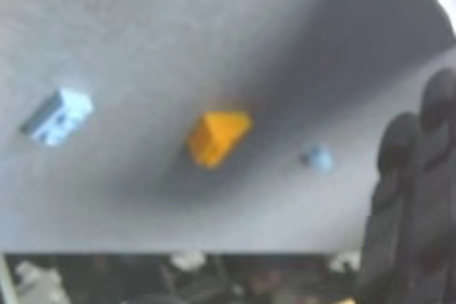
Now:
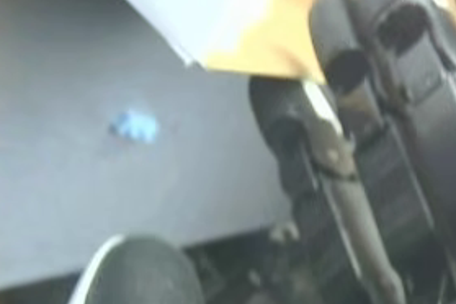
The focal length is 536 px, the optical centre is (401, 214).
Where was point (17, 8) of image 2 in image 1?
[320, 70]
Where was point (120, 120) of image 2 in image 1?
[313, 152]
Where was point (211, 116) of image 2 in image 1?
[362, 162]
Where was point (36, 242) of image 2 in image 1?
[201, 225]
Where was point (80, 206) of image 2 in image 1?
[244, 206]
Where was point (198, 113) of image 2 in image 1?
[357, 158]
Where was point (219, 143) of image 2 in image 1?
[352, 182]
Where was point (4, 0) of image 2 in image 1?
[318, 64]
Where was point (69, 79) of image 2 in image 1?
[310, 119]
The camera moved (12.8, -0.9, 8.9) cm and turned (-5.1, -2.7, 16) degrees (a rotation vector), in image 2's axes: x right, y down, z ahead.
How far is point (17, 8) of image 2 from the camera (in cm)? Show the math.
In image 1: (320, 70)
Lens distortion: small
With the camera's turn undone = (320, 70) rotated by (5.1, 2.7, -16) degrees = (300, 45)
Parallax in x = 300 - 17 = 283 px
Pixels from centre = 300 - 401 = -101 px
Depth = (focal length * move right - pixels from centre * move ahead) / parallax = (536 * 12.8 - (-101) * 8.9) / 283 = (6860.8 - (-898.9)) / 283 = 7759.7 / 283 = 27.4 cm
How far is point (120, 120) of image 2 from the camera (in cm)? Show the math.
In image 1: (313, 152)
Lens distortion: small
With the camera's turn undone = (313, 152) rotated by (5.1, 2.7, -16) degrees = (317, 128)
Parallax in x = 317 - 120 = 197 px
Pixels from centre = 317 - 401 = -84 px
Depth = (focal length * move right - pixels from centre * move ahead) / parallax = (536 * 12.8 - (-84) * 8.9) / 197 = (6860.8 - (-747.6)) / 197 = 7608.4 / 197 = 38.6 cm
